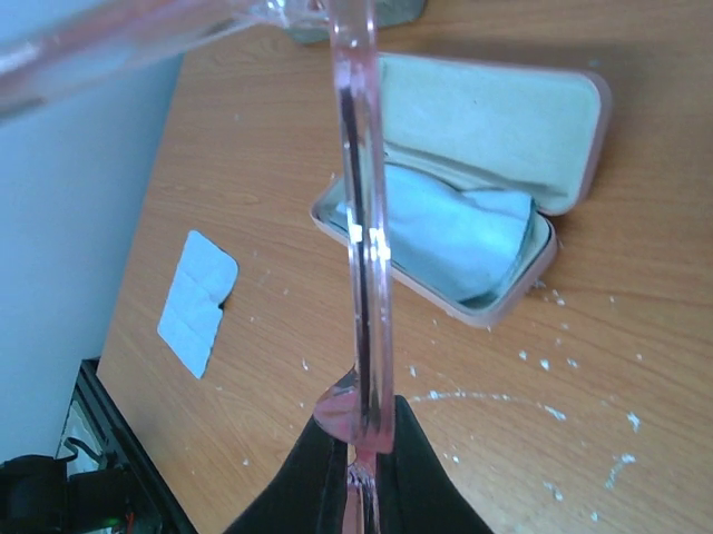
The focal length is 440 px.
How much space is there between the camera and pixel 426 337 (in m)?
0.280

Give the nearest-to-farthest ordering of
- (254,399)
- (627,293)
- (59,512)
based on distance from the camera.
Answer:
1. (627,293)
2. (254,399)
3. (59,512)

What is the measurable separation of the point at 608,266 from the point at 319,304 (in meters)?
0.212

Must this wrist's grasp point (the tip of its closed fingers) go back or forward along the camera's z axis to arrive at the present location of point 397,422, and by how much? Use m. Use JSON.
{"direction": "back", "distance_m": 0.017}

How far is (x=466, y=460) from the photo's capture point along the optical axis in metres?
0.247

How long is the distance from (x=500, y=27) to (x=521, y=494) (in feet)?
0.918

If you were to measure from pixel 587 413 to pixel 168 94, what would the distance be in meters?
0.758

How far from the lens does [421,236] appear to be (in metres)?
0.271

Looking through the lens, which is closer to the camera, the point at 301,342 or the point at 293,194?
the point at 301,342

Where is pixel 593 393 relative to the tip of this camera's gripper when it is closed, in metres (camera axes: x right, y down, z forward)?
(0.113, 0.030, 0.114)

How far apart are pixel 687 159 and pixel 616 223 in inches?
1.57

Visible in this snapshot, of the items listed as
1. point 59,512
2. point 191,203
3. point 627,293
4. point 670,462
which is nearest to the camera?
point 670,462

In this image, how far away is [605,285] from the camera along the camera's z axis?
0.214 meters

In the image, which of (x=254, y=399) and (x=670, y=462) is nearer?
(x=670, y=462)

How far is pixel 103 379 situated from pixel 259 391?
411 mm

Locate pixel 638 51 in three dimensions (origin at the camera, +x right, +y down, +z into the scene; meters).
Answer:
(0.145, -0.110, 0.221)

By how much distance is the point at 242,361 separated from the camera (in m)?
0.416

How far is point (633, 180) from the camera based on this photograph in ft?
0.699

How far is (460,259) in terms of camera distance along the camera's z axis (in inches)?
9.72

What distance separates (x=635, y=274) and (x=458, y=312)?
3.35 inches

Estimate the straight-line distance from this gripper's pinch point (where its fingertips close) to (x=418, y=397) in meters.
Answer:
0.191

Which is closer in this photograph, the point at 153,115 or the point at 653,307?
the point at 653,307

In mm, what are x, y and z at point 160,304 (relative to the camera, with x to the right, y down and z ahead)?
(-253, 51, 564)

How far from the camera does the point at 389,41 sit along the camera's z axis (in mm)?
351

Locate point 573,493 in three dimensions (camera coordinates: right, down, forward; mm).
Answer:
(105, 110, 208)

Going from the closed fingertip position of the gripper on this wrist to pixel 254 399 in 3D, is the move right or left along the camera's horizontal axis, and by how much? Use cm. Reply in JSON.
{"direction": "left", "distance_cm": 9.3}

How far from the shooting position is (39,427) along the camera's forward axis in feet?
2.370
